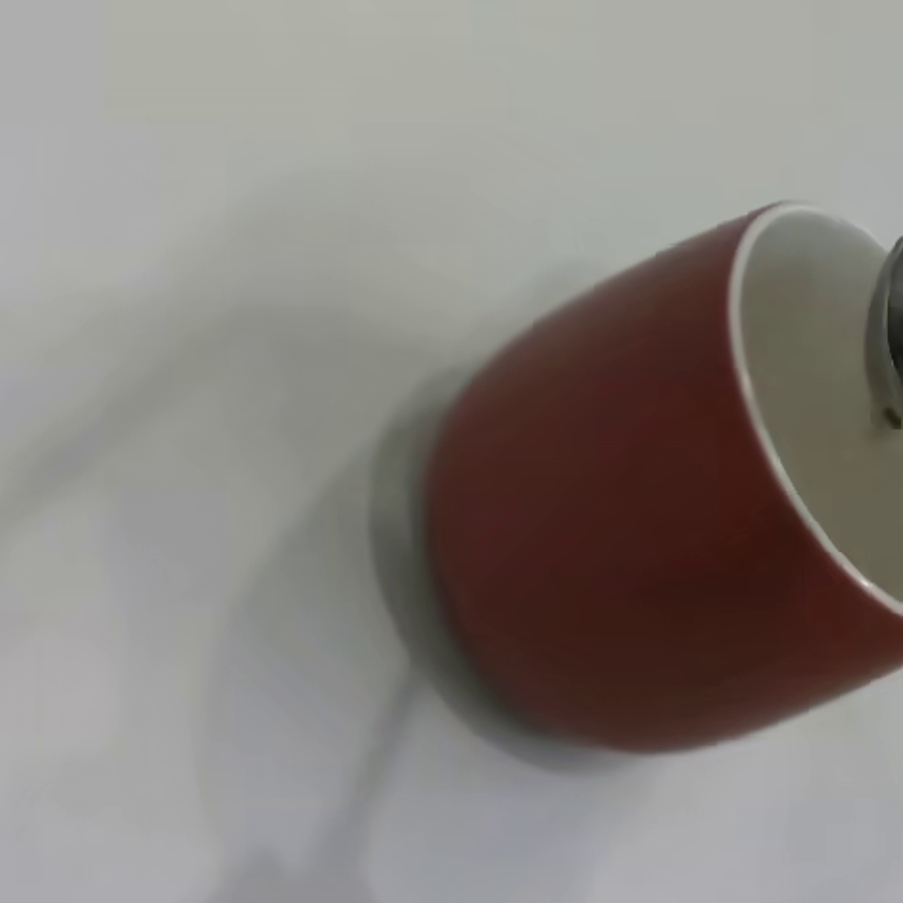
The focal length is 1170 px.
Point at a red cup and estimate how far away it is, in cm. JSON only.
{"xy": [691, 545], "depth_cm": 18.4}
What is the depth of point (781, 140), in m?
0.408
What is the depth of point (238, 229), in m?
0.235
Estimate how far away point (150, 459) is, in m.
0.205
